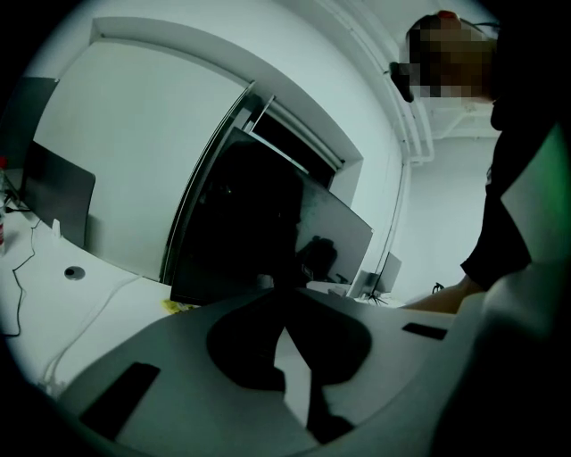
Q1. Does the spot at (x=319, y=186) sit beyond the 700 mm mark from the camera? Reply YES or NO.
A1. NO

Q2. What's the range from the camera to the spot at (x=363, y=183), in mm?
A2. 878 mm

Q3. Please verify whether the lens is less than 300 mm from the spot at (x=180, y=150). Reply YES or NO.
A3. NO

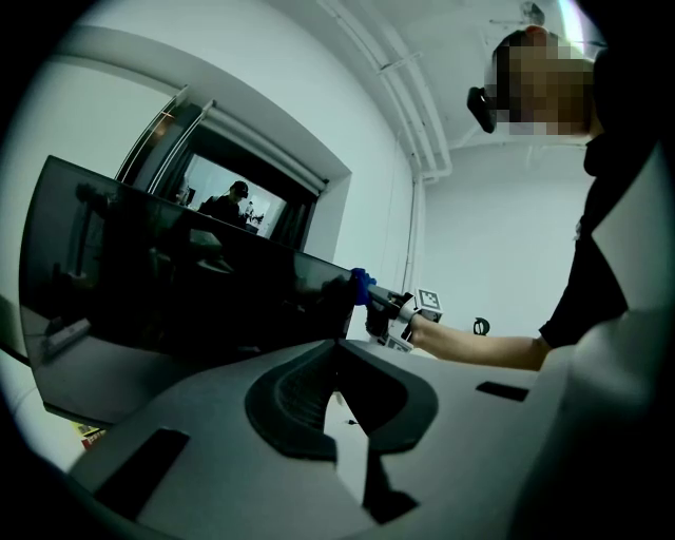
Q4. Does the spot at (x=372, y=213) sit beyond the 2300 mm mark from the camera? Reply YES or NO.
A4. NO

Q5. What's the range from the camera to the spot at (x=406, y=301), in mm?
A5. 316 mm

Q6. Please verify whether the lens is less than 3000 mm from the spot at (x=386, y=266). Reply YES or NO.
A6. YES

